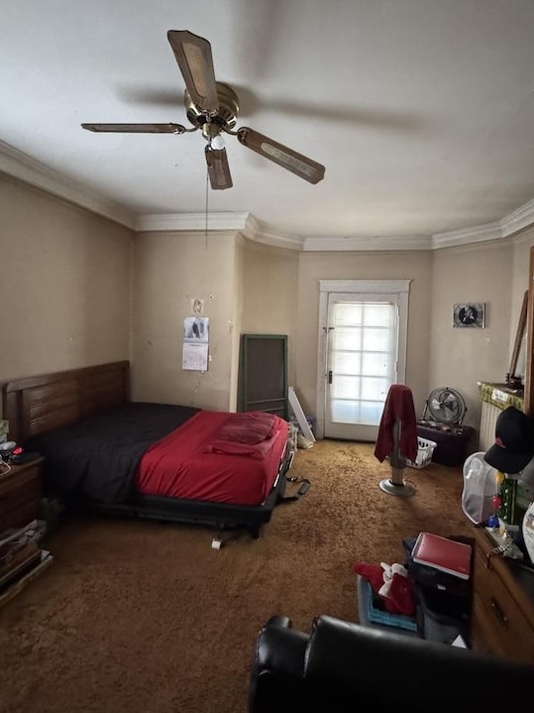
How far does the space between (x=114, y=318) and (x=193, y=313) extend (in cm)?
84

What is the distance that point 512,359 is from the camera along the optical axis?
3448mm

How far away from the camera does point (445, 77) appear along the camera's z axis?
142 centimetres

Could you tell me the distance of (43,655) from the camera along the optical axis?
167 centimetres

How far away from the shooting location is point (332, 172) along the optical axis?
241 cm

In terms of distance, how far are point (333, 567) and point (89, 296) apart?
3072 mm

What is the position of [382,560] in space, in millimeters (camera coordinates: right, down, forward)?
(747, 1304, 2307)

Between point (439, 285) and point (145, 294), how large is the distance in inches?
140

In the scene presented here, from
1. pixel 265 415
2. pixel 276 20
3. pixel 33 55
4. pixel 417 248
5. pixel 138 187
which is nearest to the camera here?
pixel 276 20

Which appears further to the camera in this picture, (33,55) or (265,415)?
(265,415)

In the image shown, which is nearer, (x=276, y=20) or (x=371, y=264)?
(x=276, y=20)

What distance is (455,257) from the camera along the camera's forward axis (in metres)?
4.04

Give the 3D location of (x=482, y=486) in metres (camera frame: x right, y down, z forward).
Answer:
(1.63, 0.97, 2.66)

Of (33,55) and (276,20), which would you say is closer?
(276,20)

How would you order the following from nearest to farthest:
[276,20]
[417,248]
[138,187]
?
[276,20], [138,187], [417,248]

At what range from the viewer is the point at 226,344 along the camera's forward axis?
3.81 meters

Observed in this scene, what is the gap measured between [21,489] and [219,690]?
1.61 meters

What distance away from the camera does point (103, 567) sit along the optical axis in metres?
2.23

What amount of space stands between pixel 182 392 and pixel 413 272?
126 inches

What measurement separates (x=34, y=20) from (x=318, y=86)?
1.14 m

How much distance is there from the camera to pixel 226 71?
1.42 meters

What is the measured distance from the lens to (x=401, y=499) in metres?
3.16

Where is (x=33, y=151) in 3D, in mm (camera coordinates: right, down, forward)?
(-1599, -1409, 2293)
